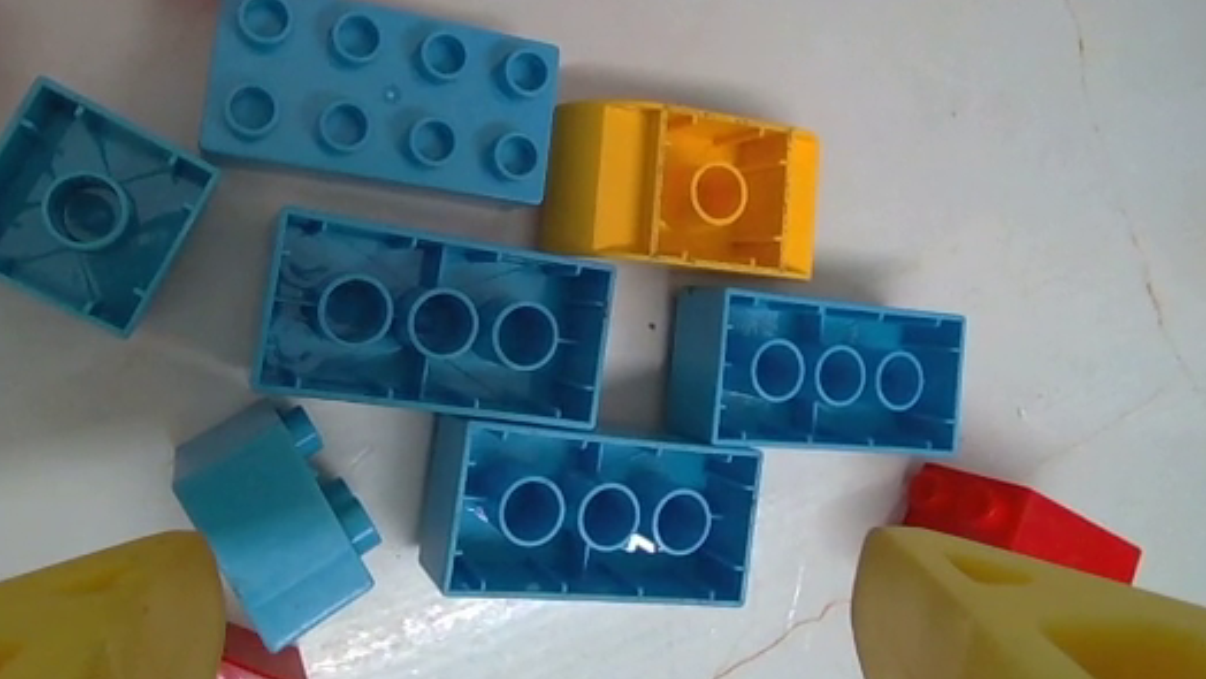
Prompt: If y increases upward from the bottom of the image, is the y of the blue brick at (344,86) minus the y of the blue lego at (84,206) positive or negative?
[A] positive
[B] negative
Response: A

Prompt: If someone looks at this photo as it is, which side, right or left, should they search for the blue brick at (344,86)?
[A] right
[B] left
Response: B

Prompt: Cropping away the half of the image without the blue lego at (84,206), which half would be kept, left or right?
[A] right
[B] left
Response: B

Prompt: If a caption for this image read 'the blue brick at (344,86) is on the right, the blue lego at (84,206) is on the left', would the caption contain an error?
[A] yes
[B] no
Response: B

